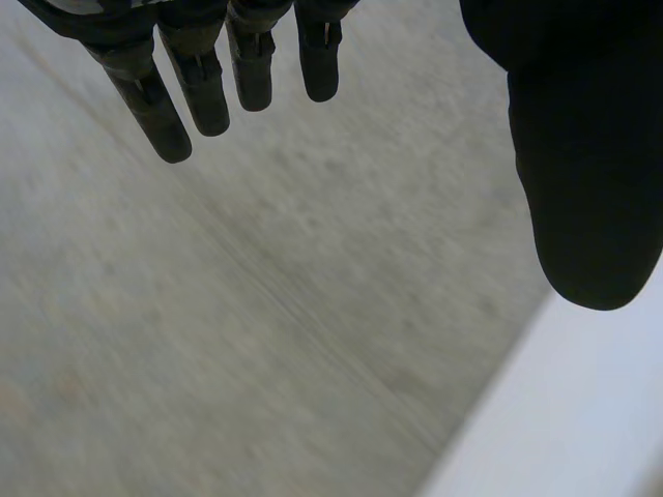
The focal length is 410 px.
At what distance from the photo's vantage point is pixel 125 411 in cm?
47.0

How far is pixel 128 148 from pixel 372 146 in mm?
368

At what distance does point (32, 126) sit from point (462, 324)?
2.199 feet

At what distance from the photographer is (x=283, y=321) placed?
0.54 meters

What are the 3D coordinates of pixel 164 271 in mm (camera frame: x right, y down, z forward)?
(-221, 26, 532)

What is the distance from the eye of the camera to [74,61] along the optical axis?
60.8 cm

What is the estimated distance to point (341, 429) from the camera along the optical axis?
1.679 ft

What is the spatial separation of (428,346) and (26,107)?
66.0cm

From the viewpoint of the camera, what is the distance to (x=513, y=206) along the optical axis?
2.262ft

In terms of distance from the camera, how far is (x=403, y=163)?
67.1cm

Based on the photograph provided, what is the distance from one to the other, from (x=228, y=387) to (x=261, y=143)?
359 millimetres

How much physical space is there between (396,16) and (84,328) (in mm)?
755

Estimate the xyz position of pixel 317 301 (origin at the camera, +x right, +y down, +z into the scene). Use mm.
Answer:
(-21, 69, 562)

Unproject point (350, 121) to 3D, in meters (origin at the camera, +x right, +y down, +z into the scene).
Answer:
(0.030, -0.217, 0.676)

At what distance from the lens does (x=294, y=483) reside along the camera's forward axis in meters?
0.48

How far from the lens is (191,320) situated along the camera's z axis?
20.45 inches

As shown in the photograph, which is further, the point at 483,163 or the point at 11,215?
the point at 483,163

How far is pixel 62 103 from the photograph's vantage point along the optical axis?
0.58 meters

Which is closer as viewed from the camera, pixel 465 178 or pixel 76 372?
pixel 76 372

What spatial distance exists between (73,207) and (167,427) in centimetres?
30.8

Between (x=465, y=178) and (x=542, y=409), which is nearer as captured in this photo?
(x=542, y=409)
